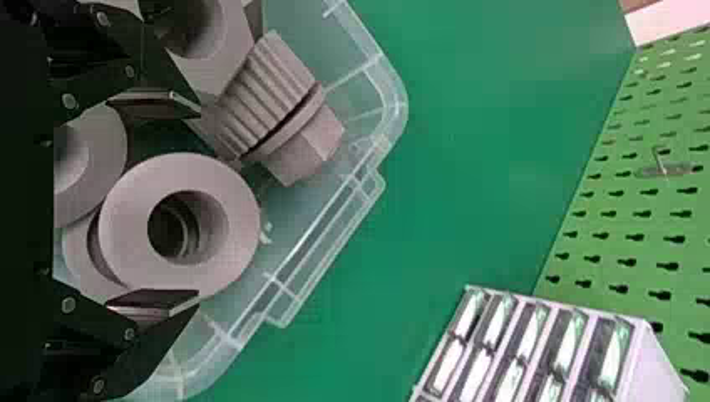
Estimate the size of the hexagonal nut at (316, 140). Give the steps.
Physical size ≈ 7.5 cm
Edge pixels: (276, 178), (339, 120)
Size in the image = √((339 − 276)² + (178 − 120)²) = 86 px
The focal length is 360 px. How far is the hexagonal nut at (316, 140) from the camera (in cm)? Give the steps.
Depth = focal length × physical size / size in the image = 360 × 7.5 / 86 = 31.4 cm
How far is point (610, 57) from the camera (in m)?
0.833
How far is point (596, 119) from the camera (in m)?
0.785
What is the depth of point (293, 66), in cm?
28.4
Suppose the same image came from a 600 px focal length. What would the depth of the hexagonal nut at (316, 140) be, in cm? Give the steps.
Depth = focal length × physical size / size in the image = 600 × 7.5 / 86 = 52.3 cm
